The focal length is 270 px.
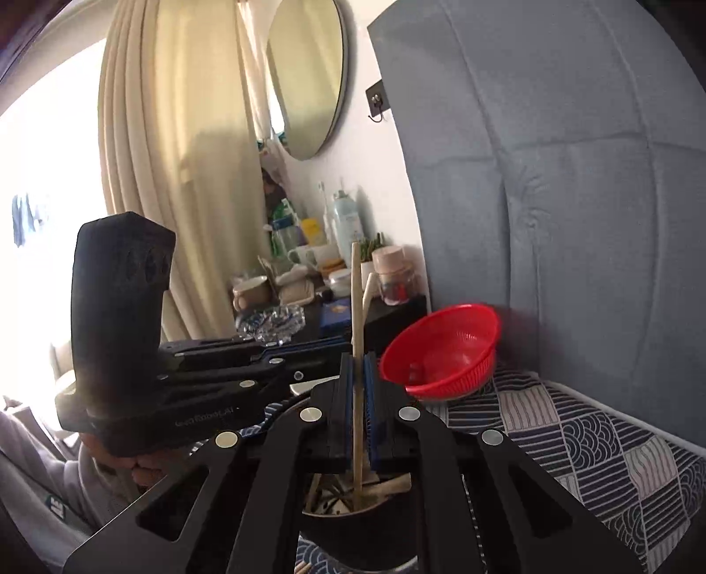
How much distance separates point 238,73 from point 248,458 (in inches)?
48.15

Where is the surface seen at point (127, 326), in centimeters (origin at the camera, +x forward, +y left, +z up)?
(9.1, 10.1, -1.5)

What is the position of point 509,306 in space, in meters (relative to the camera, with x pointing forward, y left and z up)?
(0.334, -0.219, -0.018)

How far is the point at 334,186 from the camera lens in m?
0.667

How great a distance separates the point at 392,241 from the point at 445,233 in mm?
156

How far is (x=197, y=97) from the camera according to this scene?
0.688 meters

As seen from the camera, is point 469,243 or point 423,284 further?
point 423,284

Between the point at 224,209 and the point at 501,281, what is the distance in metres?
0.884

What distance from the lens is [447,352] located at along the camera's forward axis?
40.7cm

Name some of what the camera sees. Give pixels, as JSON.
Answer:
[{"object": "patterned cloth", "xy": [595, 436]}, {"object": "wooden chopstick", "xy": [355, 318]}]

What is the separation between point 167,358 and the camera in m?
0.129

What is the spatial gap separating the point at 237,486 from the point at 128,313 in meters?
0.090

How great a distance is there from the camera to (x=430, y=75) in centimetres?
28.2

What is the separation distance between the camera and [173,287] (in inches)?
29.70

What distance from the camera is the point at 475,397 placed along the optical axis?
12.71 inches

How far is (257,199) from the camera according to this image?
916 mm

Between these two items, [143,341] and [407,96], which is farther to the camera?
[407,96]

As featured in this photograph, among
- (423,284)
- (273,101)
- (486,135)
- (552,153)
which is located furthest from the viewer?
(273,101)
